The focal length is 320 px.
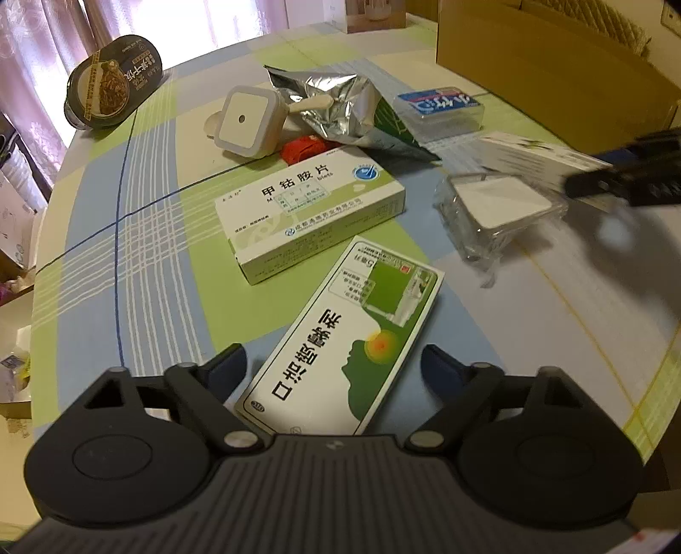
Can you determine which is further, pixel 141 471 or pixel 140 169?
pixel 140 169

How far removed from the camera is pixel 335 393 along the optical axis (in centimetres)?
13.2

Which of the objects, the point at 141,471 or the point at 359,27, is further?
the point at 359,27

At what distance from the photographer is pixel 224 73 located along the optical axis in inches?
16.49

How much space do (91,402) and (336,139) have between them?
22.9 centimetres

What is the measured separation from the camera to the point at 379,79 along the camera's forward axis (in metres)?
0.357

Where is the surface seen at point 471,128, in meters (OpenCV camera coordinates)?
(0.141, -0.146, 0.283)

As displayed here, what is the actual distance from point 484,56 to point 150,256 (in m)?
0.434

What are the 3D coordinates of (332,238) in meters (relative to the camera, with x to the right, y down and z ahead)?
(-0.002, -0.022, 0.207)

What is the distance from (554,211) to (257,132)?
0.237 m

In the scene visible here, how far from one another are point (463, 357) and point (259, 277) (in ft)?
0.437

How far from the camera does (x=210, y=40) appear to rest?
3.458 feet

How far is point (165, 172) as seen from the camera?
11.22 inches

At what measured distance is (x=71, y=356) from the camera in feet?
0.588

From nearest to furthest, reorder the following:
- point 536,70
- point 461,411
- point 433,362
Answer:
1. point 461,411
2. point 433,362
3. point 536,70

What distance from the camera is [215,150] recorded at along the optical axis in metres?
0.295

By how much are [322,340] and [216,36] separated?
1.490 meters

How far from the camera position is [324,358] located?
141 mm

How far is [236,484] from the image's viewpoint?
4.6cm

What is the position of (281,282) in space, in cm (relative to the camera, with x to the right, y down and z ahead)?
(-3.4, 0.7, 20.3)

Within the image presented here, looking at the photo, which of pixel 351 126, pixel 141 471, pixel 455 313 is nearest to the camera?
pixel 141 471

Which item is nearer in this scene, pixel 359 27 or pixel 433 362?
pixel 433 362

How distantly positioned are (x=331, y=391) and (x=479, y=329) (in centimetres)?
9.8
